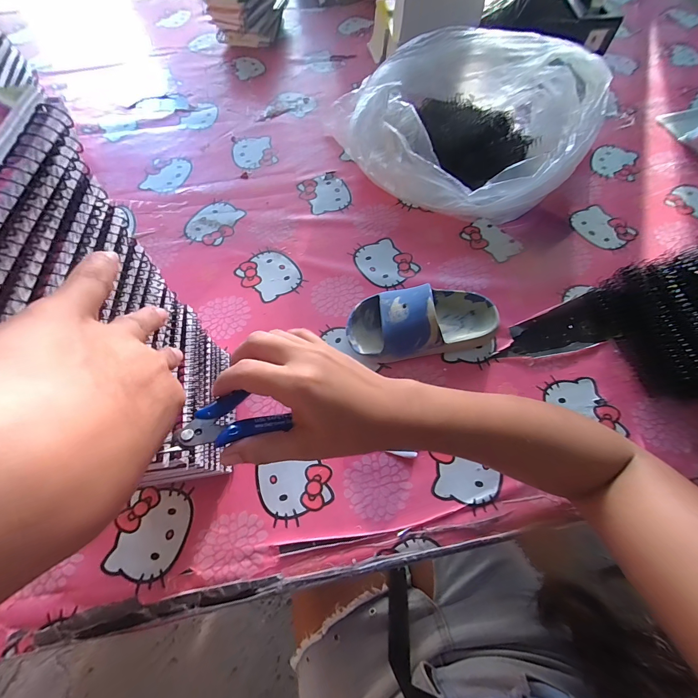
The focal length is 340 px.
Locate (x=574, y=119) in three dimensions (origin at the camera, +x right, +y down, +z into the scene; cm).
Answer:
(32.4, -33.0, 48.3)

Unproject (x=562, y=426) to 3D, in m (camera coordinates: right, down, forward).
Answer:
(0.162, 0.058, 0.254)

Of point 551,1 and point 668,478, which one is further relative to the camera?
point 551,1

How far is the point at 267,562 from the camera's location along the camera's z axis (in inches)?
12.18

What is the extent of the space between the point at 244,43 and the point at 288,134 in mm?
271

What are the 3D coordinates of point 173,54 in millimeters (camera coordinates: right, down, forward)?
(-362, -606, 689)

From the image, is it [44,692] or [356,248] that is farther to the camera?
[44,692]

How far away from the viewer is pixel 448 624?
396 millimetres

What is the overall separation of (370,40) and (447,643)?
40.94 inches

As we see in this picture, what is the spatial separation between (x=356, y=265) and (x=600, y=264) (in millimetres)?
323

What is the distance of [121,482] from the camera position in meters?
0.108

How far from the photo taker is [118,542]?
320 millimetres

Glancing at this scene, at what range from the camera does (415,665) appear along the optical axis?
1.192ft

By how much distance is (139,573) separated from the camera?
0.308m

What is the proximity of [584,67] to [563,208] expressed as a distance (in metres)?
0.208

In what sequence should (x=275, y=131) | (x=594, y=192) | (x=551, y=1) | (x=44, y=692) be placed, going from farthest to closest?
(x=44, y=692), (x=551, y=1), (x=275, y=131), (x=594, y=192)

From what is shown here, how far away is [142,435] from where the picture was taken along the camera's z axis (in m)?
0.123

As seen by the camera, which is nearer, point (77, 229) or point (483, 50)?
point (77, 229)

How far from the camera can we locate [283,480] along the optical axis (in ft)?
1.124

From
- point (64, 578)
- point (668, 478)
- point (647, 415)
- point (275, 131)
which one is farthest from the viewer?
point (275, 131)

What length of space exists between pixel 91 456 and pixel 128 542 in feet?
0.990

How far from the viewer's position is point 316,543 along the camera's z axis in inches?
12.47

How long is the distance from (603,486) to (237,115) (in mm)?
739
